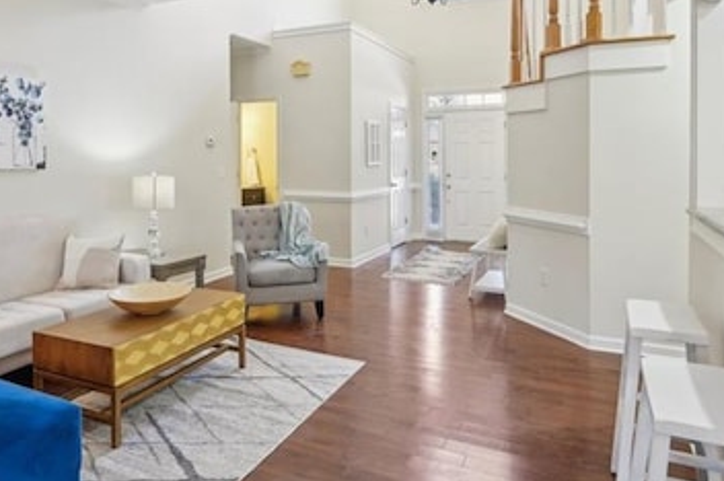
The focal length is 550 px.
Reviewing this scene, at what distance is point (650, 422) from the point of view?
70.7 inches

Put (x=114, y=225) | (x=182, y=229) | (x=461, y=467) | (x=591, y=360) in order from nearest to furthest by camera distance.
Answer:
1. (x=461, y=467)
2. (x=591, y=360)
3. (x=114, y=225)
4. (x=182, y=229)

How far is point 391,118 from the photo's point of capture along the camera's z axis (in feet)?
26.0

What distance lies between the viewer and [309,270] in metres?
4.58

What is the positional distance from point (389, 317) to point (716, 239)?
105 inches

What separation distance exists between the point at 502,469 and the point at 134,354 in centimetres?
176

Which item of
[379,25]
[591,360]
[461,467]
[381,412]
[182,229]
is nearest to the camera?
[461,467]

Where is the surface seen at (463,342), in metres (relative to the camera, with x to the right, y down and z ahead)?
(0.71, 0.71, 4.24)

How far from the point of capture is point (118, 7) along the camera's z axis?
4.46 metres

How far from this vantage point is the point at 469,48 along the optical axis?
8.39 meters

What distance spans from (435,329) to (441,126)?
5059 millimetres

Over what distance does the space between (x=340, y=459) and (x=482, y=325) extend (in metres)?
2.25

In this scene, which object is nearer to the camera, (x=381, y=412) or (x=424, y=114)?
(x=381, y=412)

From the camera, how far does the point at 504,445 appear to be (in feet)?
9.38

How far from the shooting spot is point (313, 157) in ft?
22.5

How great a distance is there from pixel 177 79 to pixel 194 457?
12.7 feet

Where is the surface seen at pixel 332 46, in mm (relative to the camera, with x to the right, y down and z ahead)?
(-391, -2418, 6536)

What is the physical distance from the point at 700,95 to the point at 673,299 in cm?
160

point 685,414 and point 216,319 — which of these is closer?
point 685,414

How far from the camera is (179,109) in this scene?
5312mm

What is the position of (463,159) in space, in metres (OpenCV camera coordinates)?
(1.54, -1.32, 8.72)

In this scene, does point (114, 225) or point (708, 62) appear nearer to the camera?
point (708, 62)

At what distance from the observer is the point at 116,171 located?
4625 mm
